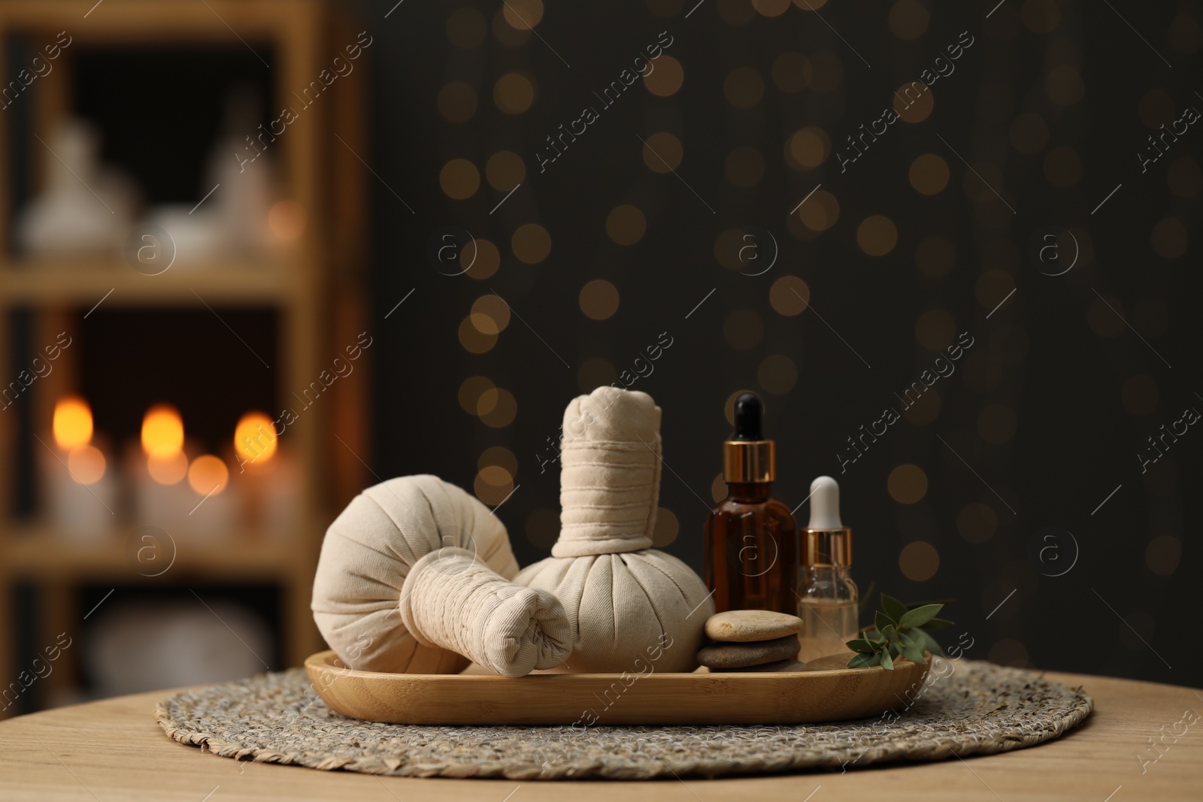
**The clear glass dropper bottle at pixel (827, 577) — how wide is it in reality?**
0.024 m

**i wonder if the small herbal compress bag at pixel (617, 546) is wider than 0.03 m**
yes

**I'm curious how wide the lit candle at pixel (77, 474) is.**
0.049 m

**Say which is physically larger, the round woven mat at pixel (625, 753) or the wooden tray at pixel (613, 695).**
the round woven mat

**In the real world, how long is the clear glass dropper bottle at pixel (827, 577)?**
0.079 m

